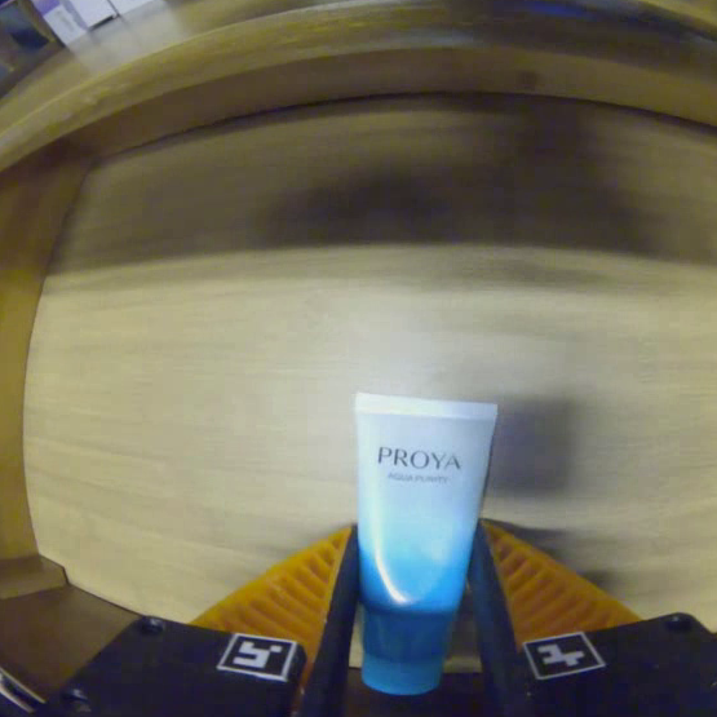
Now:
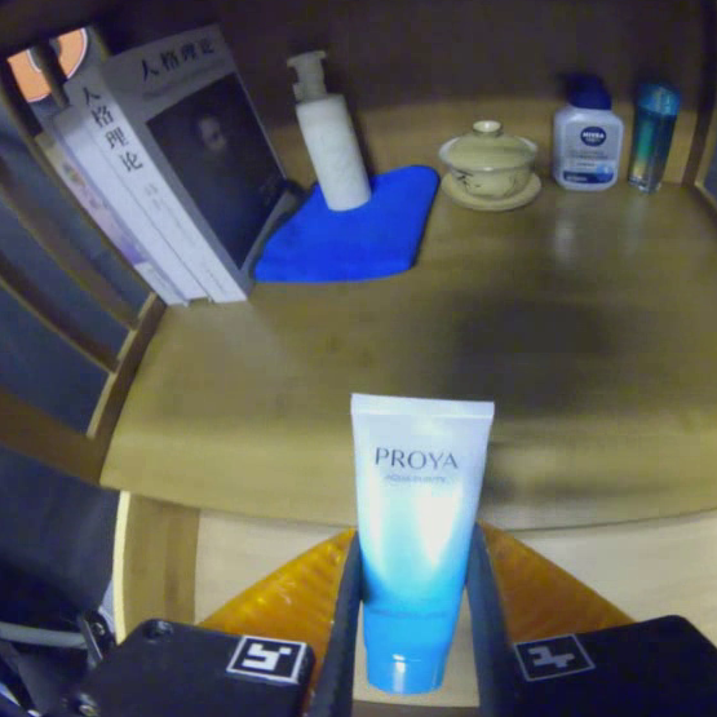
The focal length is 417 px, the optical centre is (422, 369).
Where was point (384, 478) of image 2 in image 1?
moved
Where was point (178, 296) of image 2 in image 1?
[79, 26]
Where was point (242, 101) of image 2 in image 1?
out of view
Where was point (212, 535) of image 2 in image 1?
[42, 321]
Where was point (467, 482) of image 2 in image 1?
moved
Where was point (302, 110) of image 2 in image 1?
out of view
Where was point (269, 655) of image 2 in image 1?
on the gripper
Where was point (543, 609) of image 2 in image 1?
on the gripper
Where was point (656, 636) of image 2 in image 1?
on the gripper
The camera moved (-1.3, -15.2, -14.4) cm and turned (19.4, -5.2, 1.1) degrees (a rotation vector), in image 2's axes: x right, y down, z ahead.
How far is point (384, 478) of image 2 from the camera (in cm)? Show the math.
In image 1: it moved, so can't triangulate
Depth by eye ≈ 11.9 cm
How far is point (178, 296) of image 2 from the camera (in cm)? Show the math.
In image 1: (79, 26)
Lens distortion: too large to triangulate
Depth by eye ≈ 32.6 cm
